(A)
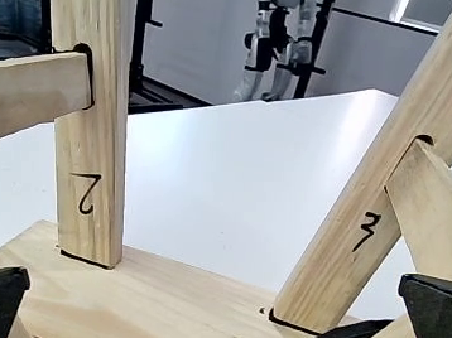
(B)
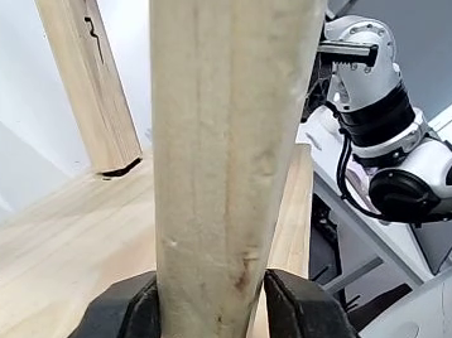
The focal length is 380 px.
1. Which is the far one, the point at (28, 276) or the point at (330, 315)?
the point at (28, 276)
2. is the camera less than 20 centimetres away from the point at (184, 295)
yes
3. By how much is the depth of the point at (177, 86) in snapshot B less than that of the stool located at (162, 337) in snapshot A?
13 centimetres
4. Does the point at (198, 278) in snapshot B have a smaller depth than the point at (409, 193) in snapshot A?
yes
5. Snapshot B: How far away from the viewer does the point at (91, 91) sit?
29 centimetres
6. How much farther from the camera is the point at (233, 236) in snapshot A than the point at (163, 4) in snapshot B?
27 centimetres
